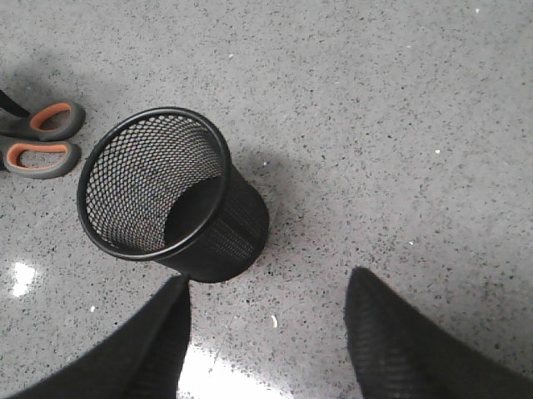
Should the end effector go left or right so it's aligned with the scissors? left
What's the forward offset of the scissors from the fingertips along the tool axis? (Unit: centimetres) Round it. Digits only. 28
